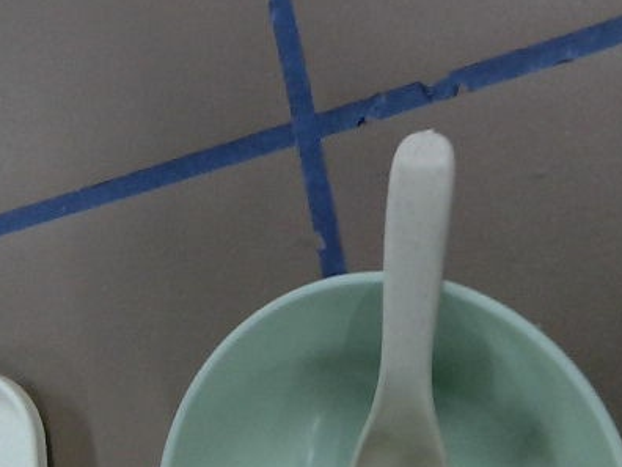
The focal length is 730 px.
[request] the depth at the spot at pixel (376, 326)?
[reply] 23.0 centimetres
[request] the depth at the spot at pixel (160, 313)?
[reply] 29.1 centimetres
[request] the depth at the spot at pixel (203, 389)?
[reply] 21.9 centimetres
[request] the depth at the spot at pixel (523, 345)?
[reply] 20.3 centimetres
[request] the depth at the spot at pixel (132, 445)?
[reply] 28.7 centimetres
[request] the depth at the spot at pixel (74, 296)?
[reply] 30.6 centimetres
